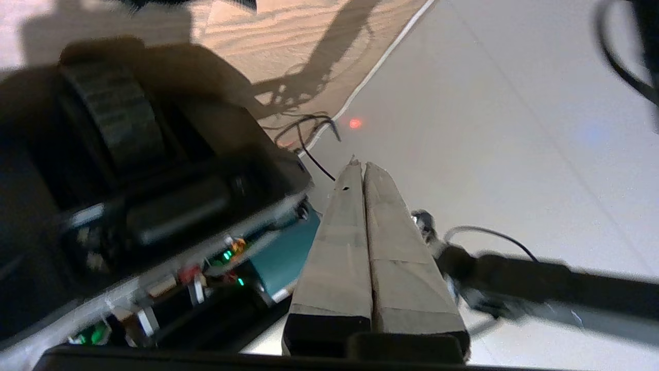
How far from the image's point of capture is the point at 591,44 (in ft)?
1.98

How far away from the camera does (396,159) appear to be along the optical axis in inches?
35.95

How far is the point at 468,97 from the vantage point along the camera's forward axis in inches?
29.42
